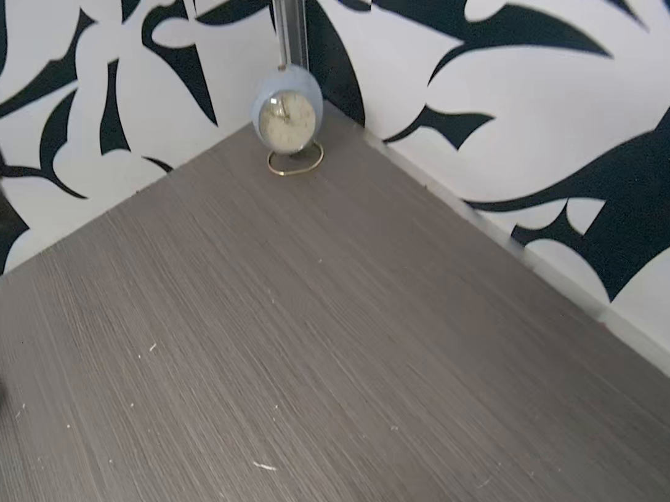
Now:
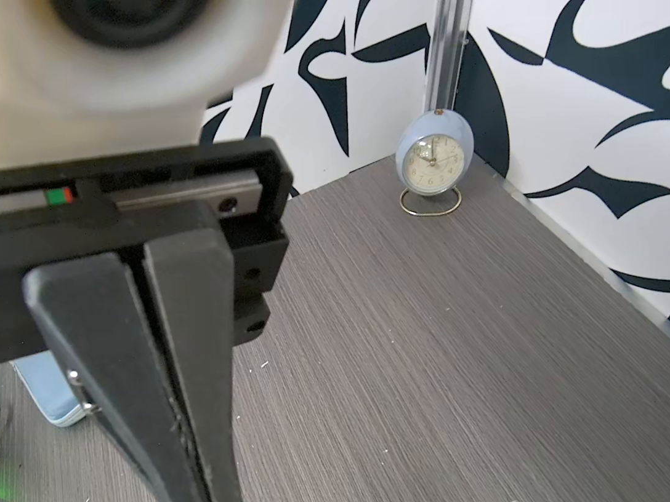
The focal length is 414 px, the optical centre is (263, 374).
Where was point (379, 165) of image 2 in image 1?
[246, 131]
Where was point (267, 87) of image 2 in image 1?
[113, 63]
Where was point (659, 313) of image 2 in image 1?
[503, 232]
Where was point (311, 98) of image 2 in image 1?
[164, 69]
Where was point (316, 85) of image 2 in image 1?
[165, 55]
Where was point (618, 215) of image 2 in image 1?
[457, 147]
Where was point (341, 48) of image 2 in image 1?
[182, 14]
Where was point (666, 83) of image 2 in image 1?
[468, 16]
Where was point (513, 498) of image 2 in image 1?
[393, 424]
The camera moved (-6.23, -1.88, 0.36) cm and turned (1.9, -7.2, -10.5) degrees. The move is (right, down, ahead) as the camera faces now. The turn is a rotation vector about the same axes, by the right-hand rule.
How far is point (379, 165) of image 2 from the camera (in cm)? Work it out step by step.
In image 1: (246, 131)
Lens distortion: small, but non-square pixels can throw off triangulation
Depth ≈ 61.4 cm
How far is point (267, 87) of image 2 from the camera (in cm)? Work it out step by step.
In image 1: (113, 63)
Lens distortion: small, but non-square pixels can throw off triangulation
Depth ≈ 56.3 cm
